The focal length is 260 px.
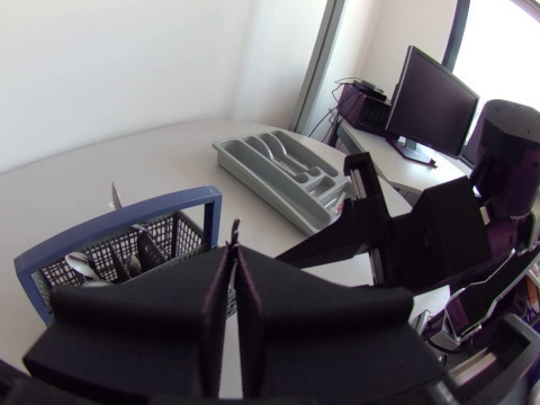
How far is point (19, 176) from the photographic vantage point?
39.1 cm

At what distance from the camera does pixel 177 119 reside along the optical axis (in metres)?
0.799

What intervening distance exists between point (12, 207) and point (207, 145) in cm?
56.4

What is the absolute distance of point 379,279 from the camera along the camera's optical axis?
146mm

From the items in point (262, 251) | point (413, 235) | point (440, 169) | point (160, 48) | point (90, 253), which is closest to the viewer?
point (413, 235)

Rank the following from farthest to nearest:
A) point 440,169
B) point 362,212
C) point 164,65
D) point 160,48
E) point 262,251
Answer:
1. point 440,169
2. point 164,65
3. point 160,48
4. point 262,251
5. point 362,212

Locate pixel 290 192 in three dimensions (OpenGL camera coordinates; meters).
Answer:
(0.052, 0.023, -0.627)

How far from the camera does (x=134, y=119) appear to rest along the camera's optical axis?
66.0 centimetres

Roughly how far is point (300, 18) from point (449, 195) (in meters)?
1.200

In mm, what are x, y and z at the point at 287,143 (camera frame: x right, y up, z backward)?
(59, 191, -816)

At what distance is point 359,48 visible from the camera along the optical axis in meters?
1.645

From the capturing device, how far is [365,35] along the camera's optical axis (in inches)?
63.21

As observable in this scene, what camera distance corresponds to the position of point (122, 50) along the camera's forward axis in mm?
494

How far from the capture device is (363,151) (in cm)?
110.7

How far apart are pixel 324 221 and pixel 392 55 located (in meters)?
1.881

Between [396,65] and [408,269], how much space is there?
85.41 inches

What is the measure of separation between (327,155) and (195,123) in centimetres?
49.5

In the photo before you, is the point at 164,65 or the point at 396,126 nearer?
the point at 164,65

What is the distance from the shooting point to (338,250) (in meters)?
0.149

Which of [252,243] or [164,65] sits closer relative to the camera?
[252,243]

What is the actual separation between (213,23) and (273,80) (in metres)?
0.468

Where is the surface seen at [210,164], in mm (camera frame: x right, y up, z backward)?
(-156, 100, -658)
